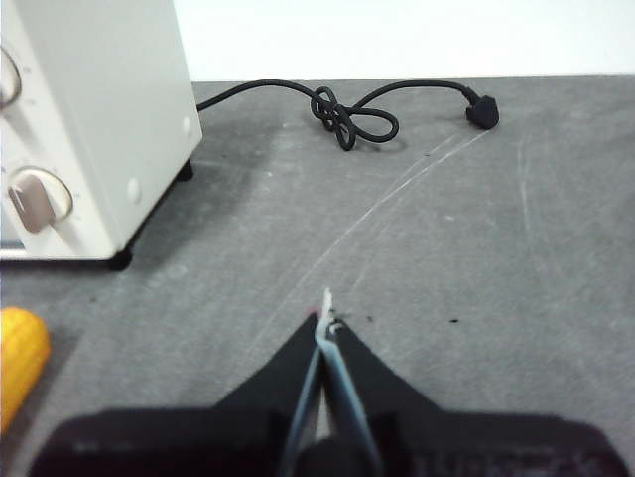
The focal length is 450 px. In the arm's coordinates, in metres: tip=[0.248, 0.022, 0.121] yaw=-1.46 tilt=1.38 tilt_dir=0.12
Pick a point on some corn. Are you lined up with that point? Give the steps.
Corn: at (21, 360)
Spot straight below the gripper: below the picture
Offset right in the picture ≈ -0.166 m
Offset up in the picture ≈ 0.070 m
Picture right, in the arm's axes = (cos(yaw), sin(yaw)) = (cos(-1.46), sin(-1.46)) = (0.111, -0.994)
Picture up, in the arm's axes = (-sin(yaw), cos(yaw)) = (0.994, 0.111)
Move = offset right * picture right + offset up * picture up = -0.166 * (0.111, -0.994) + 0.070 * (0.994, 0.111) = (0.051, 0.173) m
New position = tip + move = (0.248, 0.022) + (0.051, 0.173) = (0.299, 0.195) m
Distance to move = sqrt(0.051^2 + 0.173^2) = 0.180 m
Lined up (within 0.02 m)? 0.180 >= 0.02, so no
